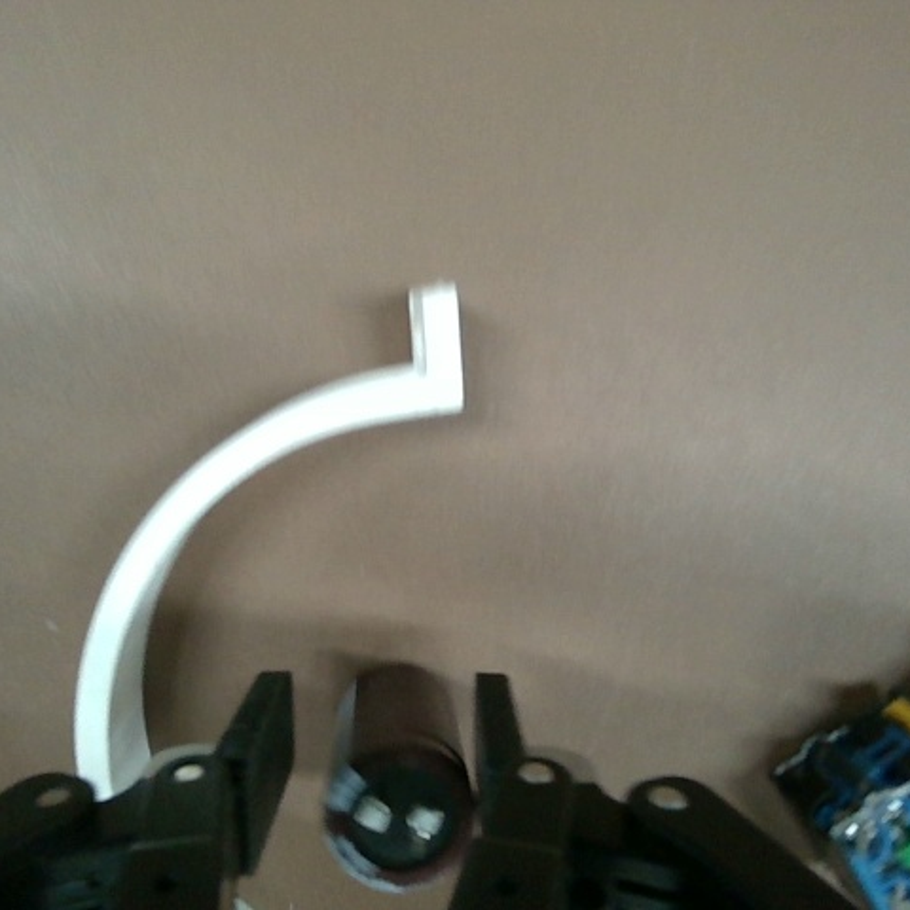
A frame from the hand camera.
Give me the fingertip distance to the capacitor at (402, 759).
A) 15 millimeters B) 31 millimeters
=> B
